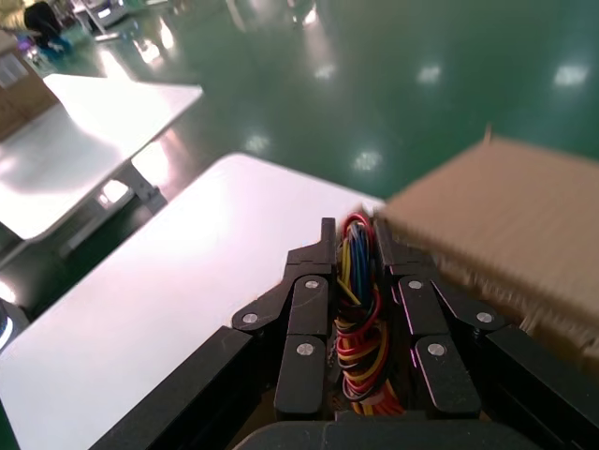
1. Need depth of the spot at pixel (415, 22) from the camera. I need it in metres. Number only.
2.46
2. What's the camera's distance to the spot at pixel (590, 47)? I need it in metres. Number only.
1.72
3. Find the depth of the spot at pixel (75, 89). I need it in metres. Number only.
1.60
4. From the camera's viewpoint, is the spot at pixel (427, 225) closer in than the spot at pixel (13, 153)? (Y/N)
Y.
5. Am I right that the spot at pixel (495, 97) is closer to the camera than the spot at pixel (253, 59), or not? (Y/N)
Y.
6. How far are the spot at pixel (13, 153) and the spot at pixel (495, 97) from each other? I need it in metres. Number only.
1.82
